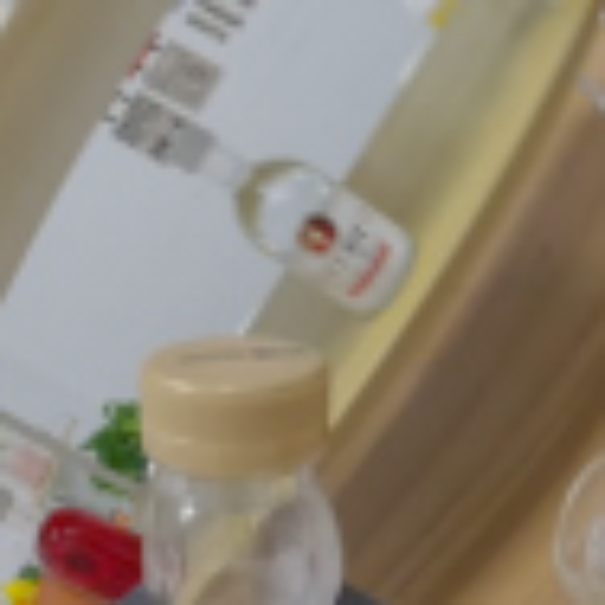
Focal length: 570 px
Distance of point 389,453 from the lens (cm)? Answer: 45.0
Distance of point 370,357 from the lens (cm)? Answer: 20.7
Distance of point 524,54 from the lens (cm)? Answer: 21.7
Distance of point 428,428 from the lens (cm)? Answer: 42.4
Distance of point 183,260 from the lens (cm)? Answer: 201.7
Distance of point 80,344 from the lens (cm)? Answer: 201.8
